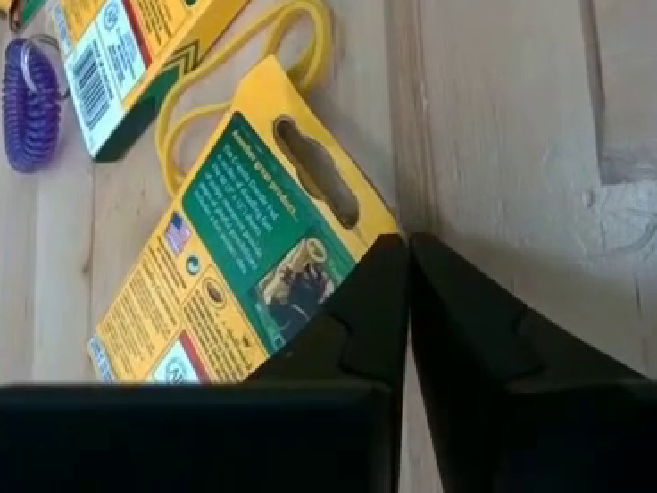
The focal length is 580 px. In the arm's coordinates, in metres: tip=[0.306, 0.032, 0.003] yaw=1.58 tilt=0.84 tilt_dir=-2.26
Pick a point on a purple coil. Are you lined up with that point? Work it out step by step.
Purple coil: pixel (31, 88)
Going straight down, the gripper lands at: (450, 268)
Gap right in the picture ~ -0.162 m
Gap up in the picture ~ 0.061 m
Picture right, in the arm's axes = (cos(yaw), sin(yaw)) = (cos(1.58), sin(1.58)) = (-0.009, 1.000)
Picture up, in the arm's axes = (-sin(yaw), cos(yaw)) = (-1.000, -0.009)
Move = gap right * picture right + gap up * picture up = -0.162 * (-0.009, 1.000) + 0.061 * (-1.000, -0.009) = (-0.060, -0.163) m
New position = tip + move = (0.306, 0.032) + (-0.060, -0.163) = (0.246, -0.131) m
Distance to move = sqrt((-0.060)**2 + (-0.163)**2) = 0.174 m
Lined up (within 0.02 m)? 0.174 >= 0.02, so no
